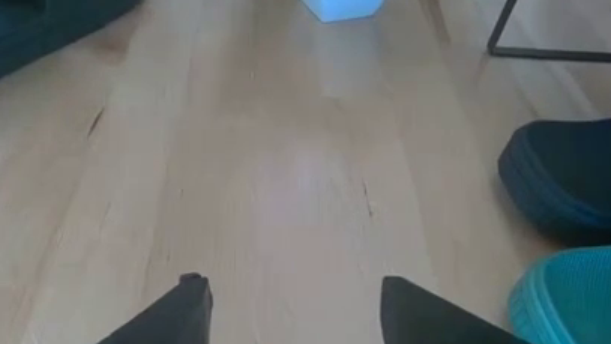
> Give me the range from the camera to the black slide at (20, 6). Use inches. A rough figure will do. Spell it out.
thirteen inches
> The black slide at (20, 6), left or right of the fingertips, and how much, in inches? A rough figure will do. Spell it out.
seven inches left
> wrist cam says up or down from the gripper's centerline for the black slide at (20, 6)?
up
